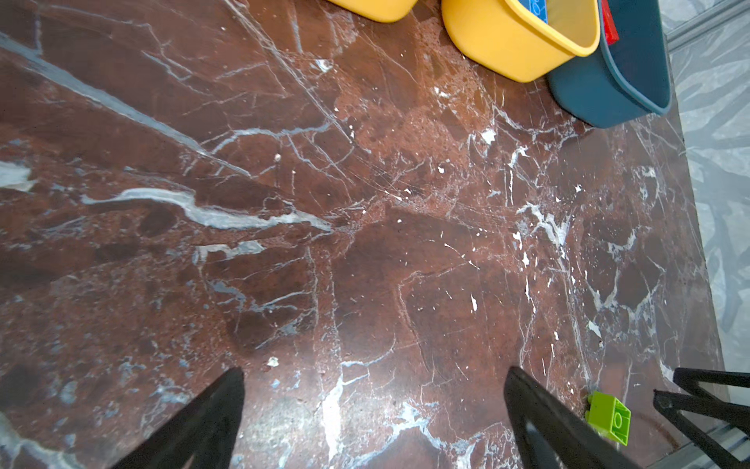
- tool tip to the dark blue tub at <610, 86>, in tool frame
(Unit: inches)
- 10.2 inches right, 3.6 inches up and 10.1 inches forward.
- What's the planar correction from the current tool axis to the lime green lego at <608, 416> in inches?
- That's 9.2 inches right and 7.1 inches down.
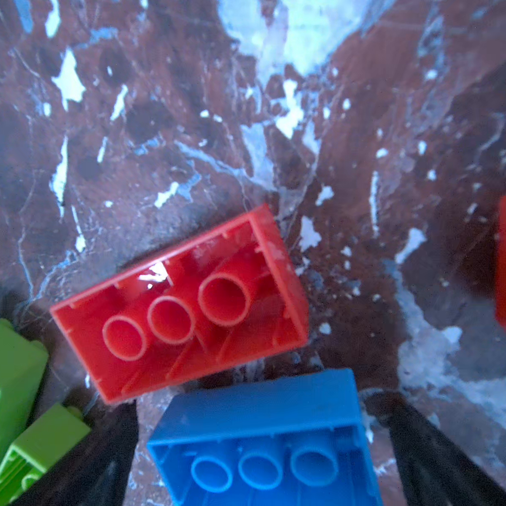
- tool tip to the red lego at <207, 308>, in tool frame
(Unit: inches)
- 0.5 inches left, 1.8 inches up and 0.2 inches back.
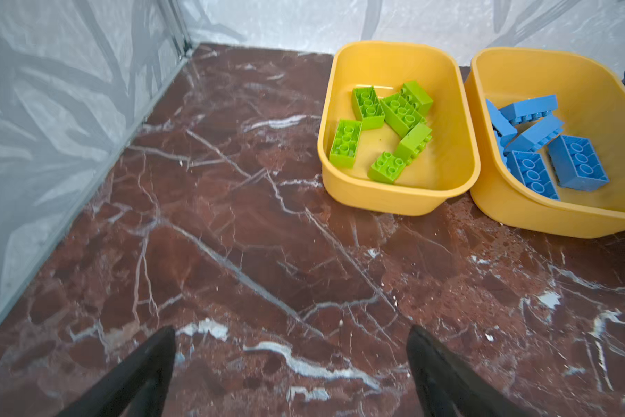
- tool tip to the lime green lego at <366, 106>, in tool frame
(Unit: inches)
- 4.5 inches right, 2.3 inches up and 11.9 inches forward.
